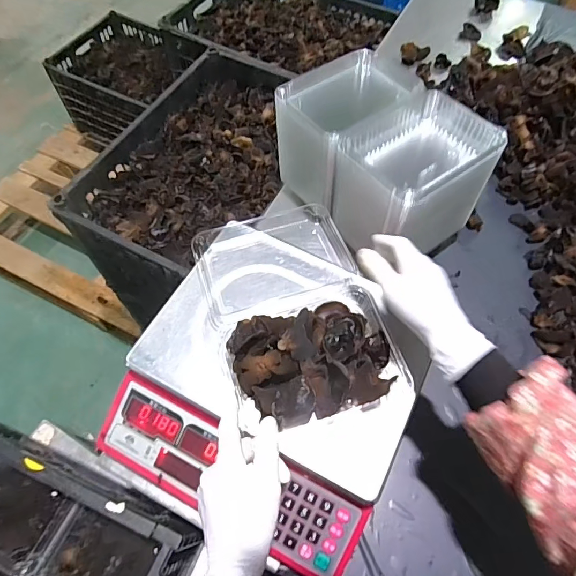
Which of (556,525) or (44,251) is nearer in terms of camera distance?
(556,525)

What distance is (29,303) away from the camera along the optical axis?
1.420m

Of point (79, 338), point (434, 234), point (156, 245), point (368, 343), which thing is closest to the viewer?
point (368, 343)

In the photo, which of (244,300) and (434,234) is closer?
(244,300)

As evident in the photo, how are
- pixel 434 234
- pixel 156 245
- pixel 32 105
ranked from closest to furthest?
pixel 434 234
pixel 156 245
pixel 32 105

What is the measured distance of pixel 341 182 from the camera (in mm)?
547

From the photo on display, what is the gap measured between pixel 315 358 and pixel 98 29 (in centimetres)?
160.1

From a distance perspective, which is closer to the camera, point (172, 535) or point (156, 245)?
point (172, 535)

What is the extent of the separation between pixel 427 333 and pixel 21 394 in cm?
137.0

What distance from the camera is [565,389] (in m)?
0.317

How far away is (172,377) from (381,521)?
0.929 ft

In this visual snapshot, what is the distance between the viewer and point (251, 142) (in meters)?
0.860

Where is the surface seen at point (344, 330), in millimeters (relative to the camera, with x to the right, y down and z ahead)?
(56, 41, 408)

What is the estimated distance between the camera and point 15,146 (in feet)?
6.030

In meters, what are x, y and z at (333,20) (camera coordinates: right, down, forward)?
(0.117, -0.693, 1.066)

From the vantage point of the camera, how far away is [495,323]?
1.911 ft

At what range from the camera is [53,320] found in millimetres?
1408

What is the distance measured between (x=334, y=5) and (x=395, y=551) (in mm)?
1228

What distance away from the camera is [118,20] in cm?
146.9

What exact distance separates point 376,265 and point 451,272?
0.255 meters

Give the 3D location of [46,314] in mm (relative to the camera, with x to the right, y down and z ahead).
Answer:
(-803, 88, 1410)

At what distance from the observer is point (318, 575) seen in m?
0.421

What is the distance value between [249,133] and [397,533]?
0.755m
